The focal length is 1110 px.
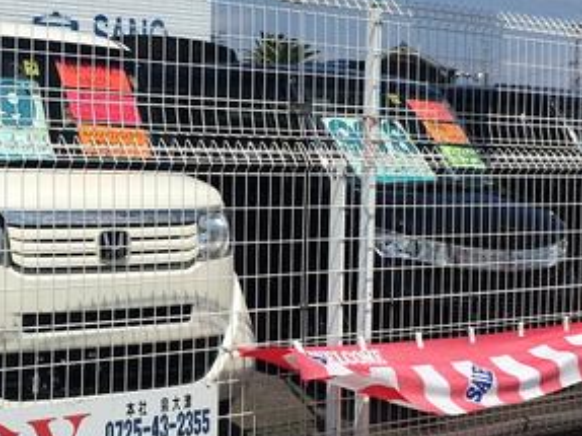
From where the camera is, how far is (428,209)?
5.44 meters

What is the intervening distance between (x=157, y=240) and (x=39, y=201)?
22.4 inches

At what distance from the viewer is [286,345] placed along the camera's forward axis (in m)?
4.95

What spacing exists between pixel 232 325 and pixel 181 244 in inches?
18.1

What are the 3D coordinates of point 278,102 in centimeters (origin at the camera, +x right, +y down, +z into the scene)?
(-6, -51, 490)

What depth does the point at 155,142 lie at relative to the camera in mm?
4472

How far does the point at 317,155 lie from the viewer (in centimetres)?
498

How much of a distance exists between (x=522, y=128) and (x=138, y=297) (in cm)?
236

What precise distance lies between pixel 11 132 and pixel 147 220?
2.34 feet

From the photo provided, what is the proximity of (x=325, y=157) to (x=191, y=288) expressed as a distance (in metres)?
0.87

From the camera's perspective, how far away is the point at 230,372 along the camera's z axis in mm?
4852

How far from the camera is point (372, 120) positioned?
517 cm

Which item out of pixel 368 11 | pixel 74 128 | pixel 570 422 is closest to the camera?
pixel 74 128

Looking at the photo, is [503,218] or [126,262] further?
[503,218]

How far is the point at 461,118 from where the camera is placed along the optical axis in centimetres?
563

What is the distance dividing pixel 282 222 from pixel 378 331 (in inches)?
30.1

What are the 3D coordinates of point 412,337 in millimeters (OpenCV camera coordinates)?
(588, 584, 5508)

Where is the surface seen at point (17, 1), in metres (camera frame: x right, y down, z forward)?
(-1.06, -0.84, 4.21)

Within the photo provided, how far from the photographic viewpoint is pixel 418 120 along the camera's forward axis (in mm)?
5423

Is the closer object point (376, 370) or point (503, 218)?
point (376, 370)

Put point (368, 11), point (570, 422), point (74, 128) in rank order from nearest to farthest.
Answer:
1. point (74, 128)
2. point (368, 11)
3. point (570, 422)

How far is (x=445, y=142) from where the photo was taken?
18.0 ft

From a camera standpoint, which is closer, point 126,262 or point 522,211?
point 126,262
